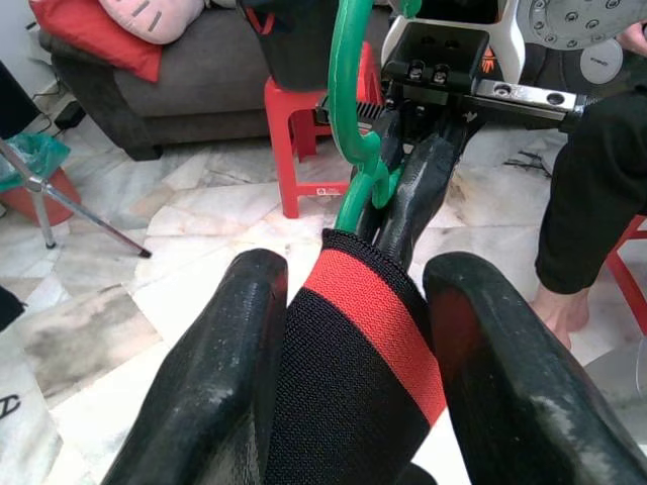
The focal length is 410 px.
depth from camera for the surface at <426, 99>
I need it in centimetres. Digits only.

18

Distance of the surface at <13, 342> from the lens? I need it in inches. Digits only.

44

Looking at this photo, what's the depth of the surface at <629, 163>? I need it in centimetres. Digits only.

62

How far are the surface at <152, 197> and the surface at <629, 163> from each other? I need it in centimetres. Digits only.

133

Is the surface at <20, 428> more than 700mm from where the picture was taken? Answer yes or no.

Yes

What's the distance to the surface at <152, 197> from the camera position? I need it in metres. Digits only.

1.41

